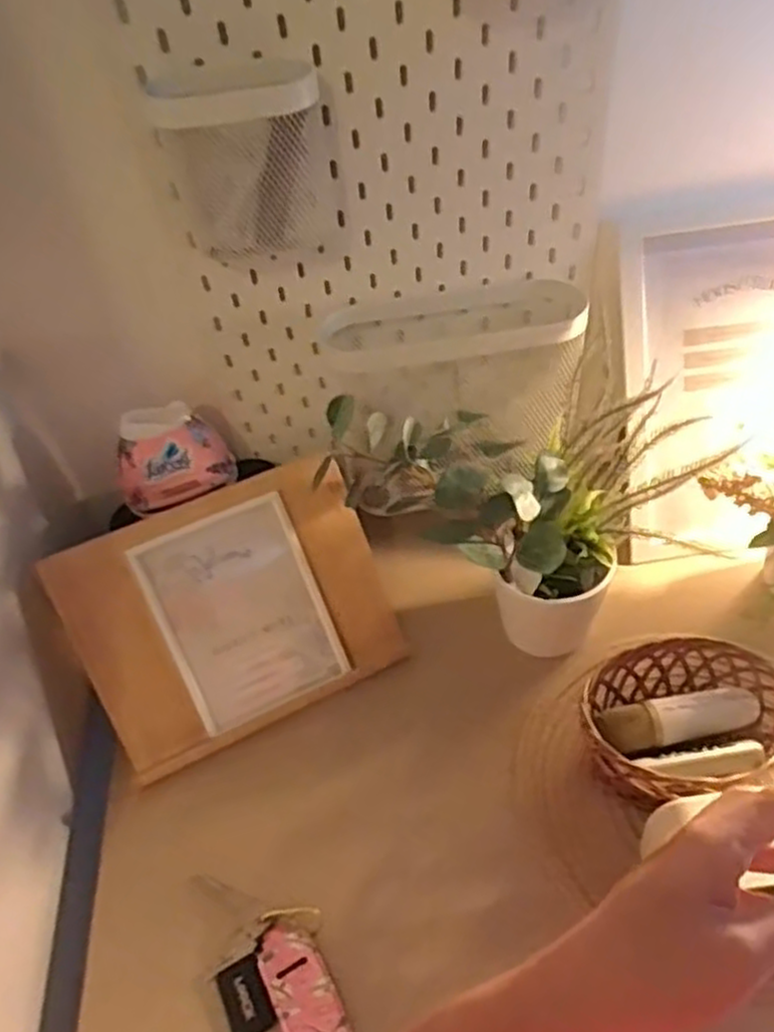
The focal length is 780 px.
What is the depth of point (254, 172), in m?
0.53
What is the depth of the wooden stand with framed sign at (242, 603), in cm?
68.4
